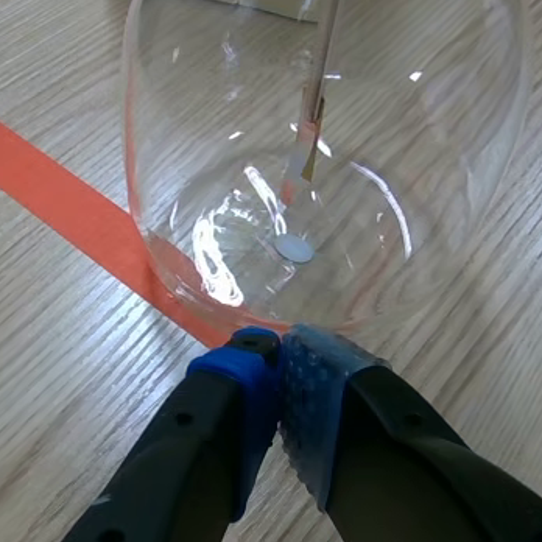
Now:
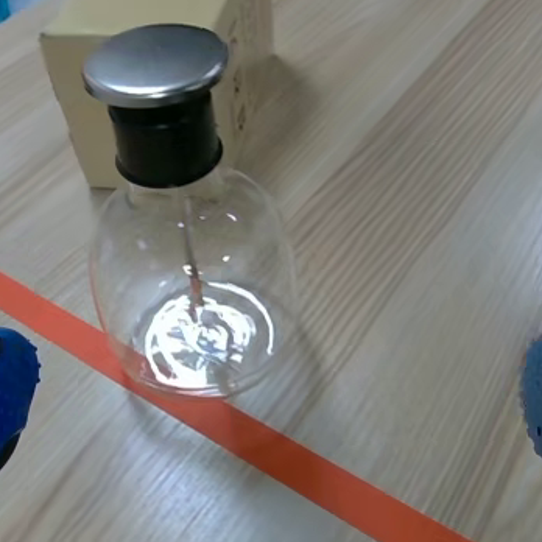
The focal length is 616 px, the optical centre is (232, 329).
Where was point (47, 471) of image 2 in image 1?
[7, 434]
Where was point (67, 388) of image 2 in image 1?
[51, 291]
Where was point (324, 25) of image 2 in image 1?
out of view
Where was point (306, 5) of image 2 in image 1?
out of view
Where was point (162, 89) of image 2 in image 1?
out of view
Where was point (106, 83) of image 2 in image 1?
out of view
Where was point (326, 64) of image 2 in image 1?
out of view
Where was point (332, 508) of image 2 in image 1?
out of view
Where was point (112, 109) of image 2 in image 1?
out of view
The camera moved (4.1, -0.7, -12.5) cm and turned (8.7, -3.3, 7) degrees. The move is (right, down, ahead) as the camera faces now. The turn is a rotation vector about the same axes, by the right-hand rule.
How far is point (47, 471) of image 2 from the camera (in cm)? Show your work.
Match in image 1: (7, 434)
Lens distortion: small
With the camera's turn undone = (7, 434) rotated by (-8.7, 3.3, -7) degrees = (58, 556)
Parallax in y = 556 − 471 = 85 px
Pixels from centre = 556 − 329 = 227 px
Depth = (focal length × move down − pixels from centre × move ahead) ÷ parallax = (616 × (-0.7) − 227 × (-12.5)) ÷ 85 = (-431.2 − (-2837.5)) ÷ 85 = 2406.3 ÷ 85 = 28.3 cm
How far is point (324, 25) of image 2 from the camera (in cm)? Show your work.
Match in image 1: out of view, so can't triangulate
Depth ≈ 48.7 cm
